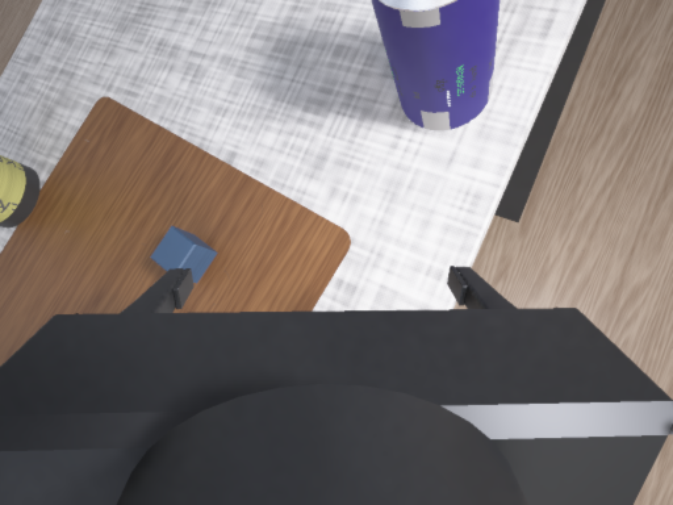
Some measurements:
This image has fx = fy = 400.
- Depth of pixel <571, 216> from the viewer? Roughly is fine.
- 109 cm.
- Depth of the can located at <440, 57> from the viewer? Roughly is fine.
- 22 cm.
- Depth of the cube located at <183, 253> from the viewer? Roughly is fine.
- 31 cm.
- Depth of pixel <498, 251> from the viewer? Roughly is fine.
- 113 cm.
